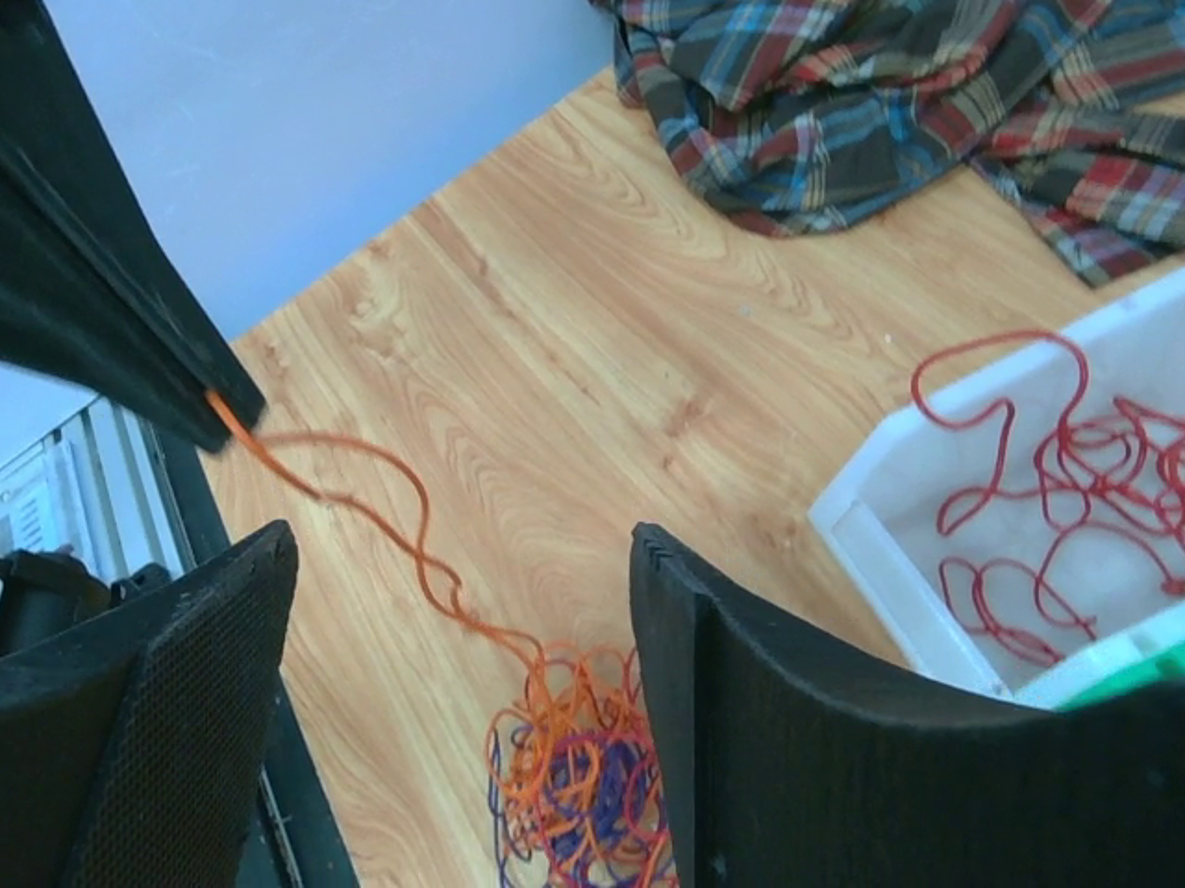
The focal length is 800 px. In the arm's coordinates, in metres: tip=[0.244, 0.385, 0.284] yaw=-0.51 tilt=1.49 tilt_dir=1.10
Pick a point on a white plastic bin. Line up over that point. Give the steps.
White plastic bin: at (1182, 343)
Where the gripper would land: (693, 808)
Offset right in the picture ≈ 0.235 m
Offset up in the picture ≈ 0.158 m
Picture right, in the arm's axes = (cos(yaw), sin(yaw)) = (cos(-0.51), sin(-0.51)) = (0.873, -0.488)
Picture up, in the arm's axes = (-sin(yaw), cos(yaw)) = (0.488, 0.873)
Move = offset right × picture right + offset up × picture up = 0.235 × (0.873, -0.488) + 0.158 × (0.488, 0.873) = (0.282, 0.023) m
Goal = tip + move = (0.244, 0.385) + (0.282, 0.023) = (0.526, 0.408) m
Distance to move = √(0.282² + 0.023²) = 0.283 m
Lined up already (within 0.02 m)? 0.283 ≥ 0.02, so no
